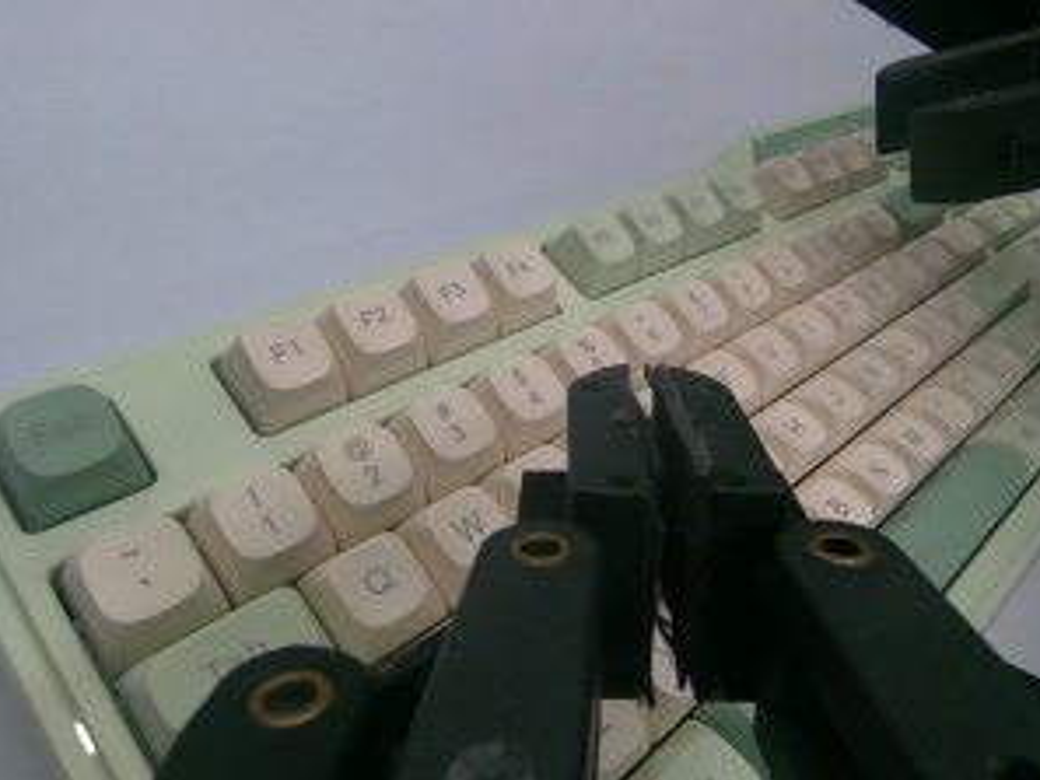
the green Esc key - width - 2.0 centimetres
